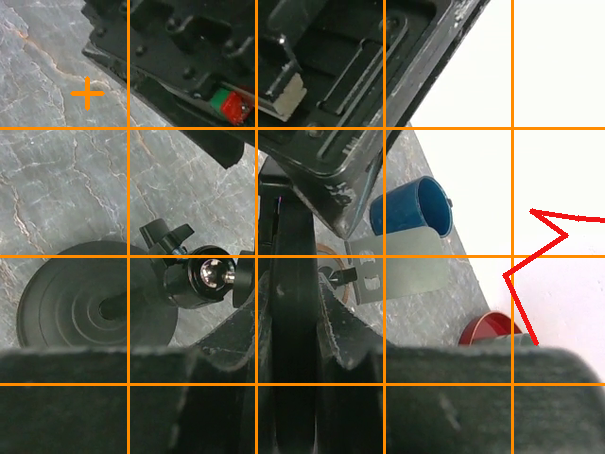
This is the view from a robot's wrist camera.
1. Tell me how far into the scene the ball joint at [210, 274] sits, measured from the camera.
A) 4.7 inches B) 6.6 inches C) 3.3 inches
B)
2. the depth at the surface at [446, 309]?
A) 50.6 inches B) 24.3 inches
B)
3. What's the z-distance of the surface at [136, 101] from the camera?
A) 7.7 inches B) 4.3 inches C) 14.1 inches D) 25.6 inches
C)
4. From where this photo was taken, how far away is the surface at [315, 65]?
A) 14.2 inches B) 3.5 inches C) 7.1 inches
B)
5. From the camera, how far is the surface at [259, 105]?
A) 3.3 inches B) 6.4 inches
A)
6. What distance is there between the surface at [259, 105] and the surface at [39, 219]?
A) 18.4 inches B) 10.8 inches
B)
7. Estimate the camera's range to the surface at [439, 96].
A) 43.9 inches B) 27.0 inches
B)
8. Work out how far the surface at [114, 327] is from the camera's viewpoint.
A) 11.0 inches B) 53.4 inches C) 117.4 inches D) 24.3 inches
A)
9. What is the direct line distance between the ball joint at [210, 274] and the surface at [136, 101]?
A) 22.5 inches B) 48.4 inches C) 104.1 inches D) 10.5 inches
D)
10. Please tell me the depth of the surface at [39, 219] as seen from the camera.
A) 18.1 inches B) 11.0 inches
B)
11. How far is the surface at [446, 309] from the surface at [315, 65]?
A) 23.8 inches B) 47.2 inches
A)
